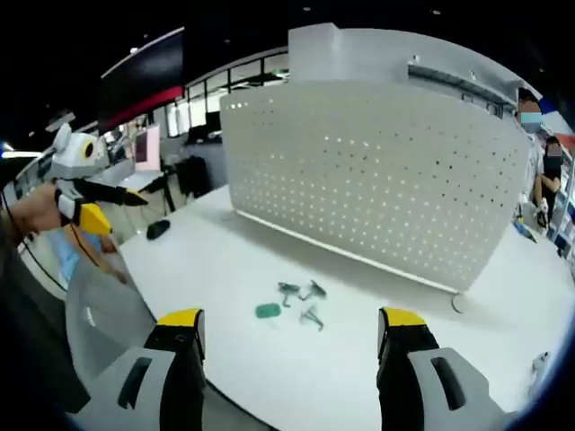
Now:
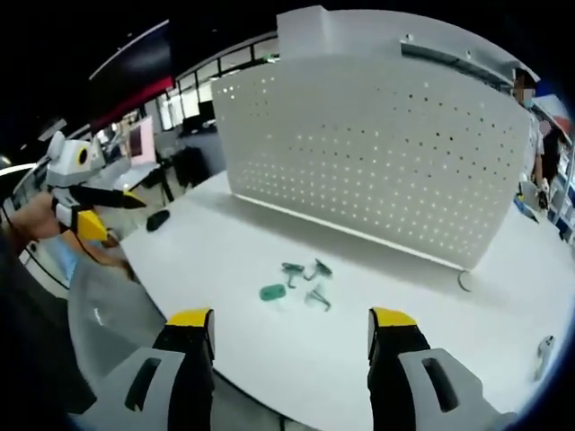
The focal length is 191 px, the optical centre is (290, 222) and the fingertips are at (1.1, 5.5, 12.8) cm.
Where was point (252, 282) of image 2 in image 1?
[248, 298]
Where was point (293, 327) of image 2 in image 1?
[286, 345]
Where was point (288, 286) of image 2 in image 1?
[283, 305]
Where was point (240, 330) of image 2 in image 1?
[234, 345]
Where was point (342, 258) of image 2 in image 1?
[337, 280]
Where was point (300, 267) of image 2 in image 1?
[296, 287]
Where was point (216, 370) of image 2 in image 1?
[209, 381]
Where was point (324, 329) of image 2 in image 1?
[318, 348]
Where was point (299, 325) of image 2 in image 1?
[292, 343]
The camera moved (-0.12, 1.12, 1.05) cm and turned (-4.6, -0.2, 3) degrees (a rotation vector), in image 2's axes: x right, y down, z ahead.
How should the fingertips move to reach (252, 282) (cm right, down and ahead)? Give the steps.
Match in image 1: (248, 298)
Lens distortion: small
With the camera's turn undone = (248, 298) rotated by (4.6, 0.2, -3) degrees = (253, 283)
Disparity in x = 253 - 252 = 1 px, too small to triangulate
Depth ≈ 33.9 cm
Right of the camera ≈ -7.1 cm
Down from the camera ≈ 11.2 cm
Offset = (right, down, depth) - fingertips = (-7.1, 11.2, 33.9) - (1.1, 5.5, 12.8) = (-8.2, 5.7, 21.1) cm
Between the fingers? no
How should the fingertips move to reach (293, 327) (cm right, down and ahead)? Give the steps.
Match in image 1: (286, 345)
Lens distortion: too large to triangulate
Depth ≈ 26.5 cm
Right of the camera ≈ 0.4 cm
Down from the camera ≈ 16.3 cm
Offset = (right, down, depth) - fingertips = (0.4, 16.3, 26.5) - (1.1, 5.5, 12.8) = (-0.7, 10.8, 13.7) cm
Between the fingers? no
